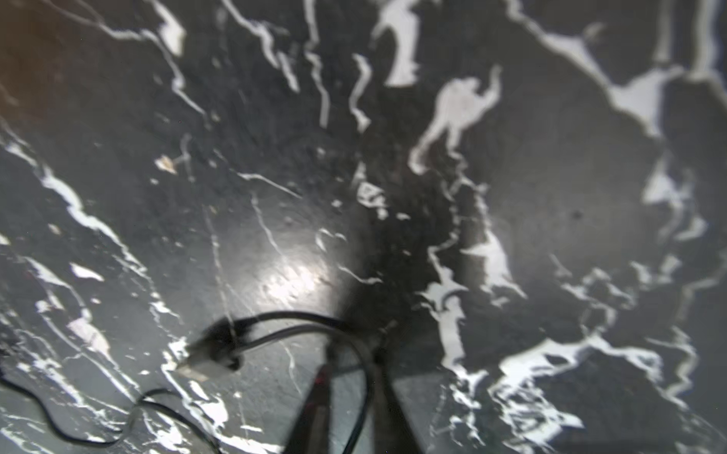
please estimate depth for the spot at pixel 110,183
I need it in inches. Roughly 2.9 in from the viewpoint.
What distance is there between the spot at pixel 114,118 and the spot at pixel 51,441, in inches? About 8.9 in, straight-line.
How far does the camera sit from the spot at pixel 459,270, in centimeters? It's 7.4 cm away.
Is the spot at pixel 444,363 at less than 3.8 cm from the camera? no
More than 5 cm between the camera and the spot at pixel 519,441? yes
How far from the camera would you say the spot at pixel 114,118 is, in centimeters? It's 6.5 cm away.
